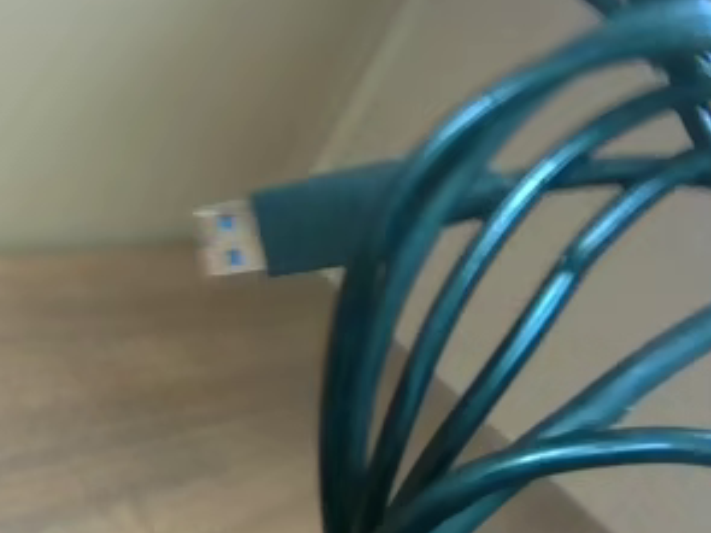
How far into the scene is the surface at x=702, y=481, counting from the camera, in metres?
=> 0.807 m
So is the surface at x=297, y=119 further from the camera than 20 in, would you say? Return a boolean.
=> true
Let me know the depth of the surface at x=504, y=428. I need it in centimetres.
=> 91.7 cm
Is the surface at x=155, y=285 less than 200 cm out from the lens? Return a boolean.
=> true
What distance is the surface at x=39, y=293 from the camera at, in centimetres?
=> 68.0 cm
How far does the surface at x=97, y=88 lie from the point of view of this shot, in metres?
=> 0.686 m
